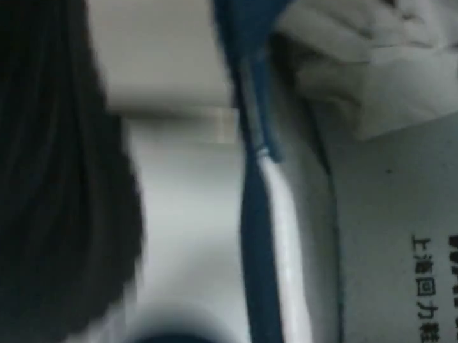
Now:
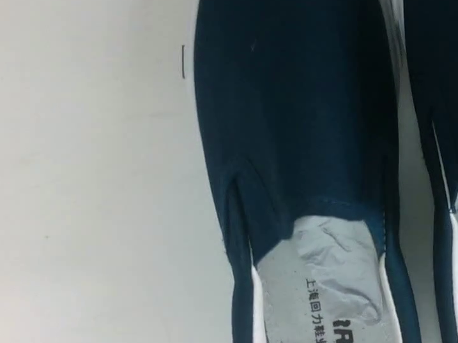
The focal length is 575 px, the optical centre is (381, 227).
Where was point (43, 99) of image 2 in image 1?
out of view
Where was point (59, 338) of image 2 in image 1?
out of view
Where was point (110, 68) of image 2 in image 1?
out of view
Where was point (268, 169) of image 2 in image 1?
out of view
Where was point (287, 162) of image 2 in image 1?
out of view
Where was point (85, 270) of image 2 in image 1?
out of view
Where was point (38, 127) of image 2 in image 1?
out of view
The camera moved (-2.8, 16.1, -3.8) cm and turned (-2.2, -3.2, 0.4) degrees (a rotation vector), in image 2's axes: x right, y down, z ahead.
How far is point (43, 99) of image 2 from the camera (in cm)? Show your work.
Match in image 1: out of view, so can't triangulate
Estimated depth ≈ 28.8 cm
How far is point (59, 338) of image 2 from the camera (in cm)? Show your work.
Match in image 1: out of view, so can't triangulate
Estimated depth ≈ 28.3 cm
